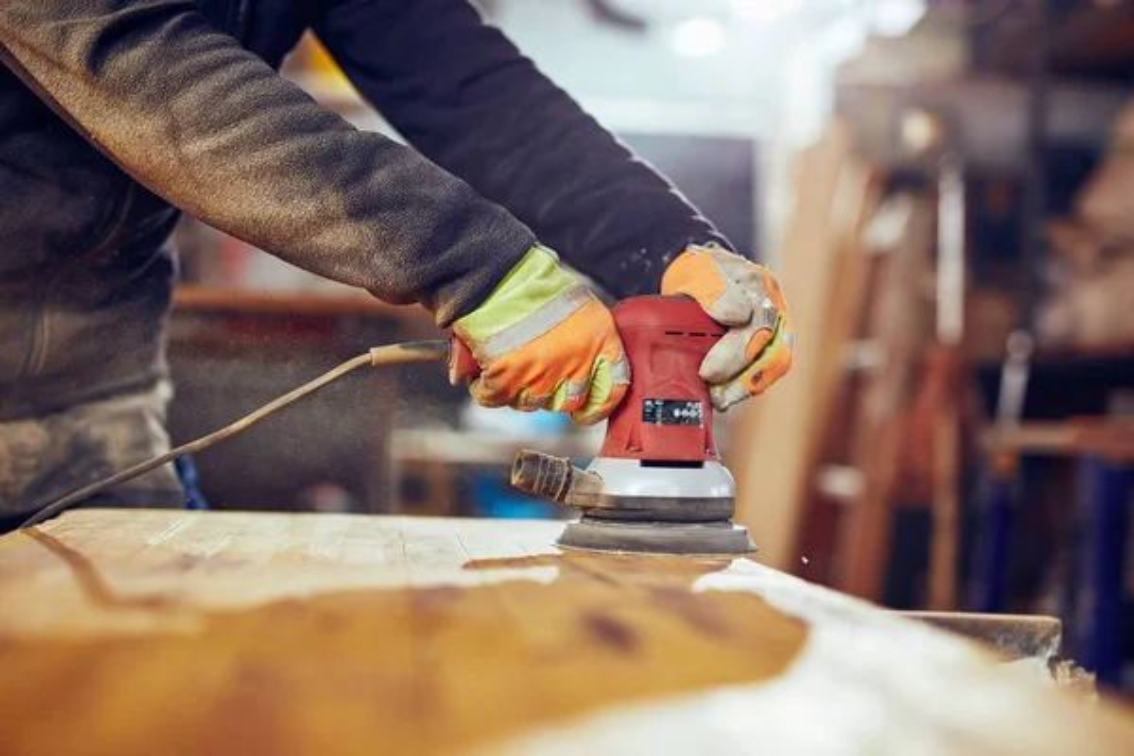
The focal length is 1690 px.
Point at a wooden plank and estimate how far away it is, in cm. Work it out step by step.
Location: (794, 399)
Endpoints: (764, 558), (836, 123)
Span in the image = sqrt((836 - 764)^2 + (558 - 123)^2) = 441 px
Actual span: about 76.0 cm
Depth = focal length * actual span / span in the image = 1690 * 76.0 / 441 = 291.2 cm
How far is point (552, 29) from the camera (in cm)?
391.5
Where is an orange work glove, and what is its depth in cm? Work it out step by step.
Location: (545, 344)
Endpoints: (492, 292), (613, 411)
Span in the image = sqrt((613 - 492)^2 + (411 - 292)^2) = 170 px
Actual span: about 14.3 cm
Depth = focal length * actual span / span in the image = 1690 * 14.3 / 170 = 142.2 cm
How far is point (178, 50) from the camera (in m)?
1.364
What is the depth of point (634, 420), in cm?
146.3
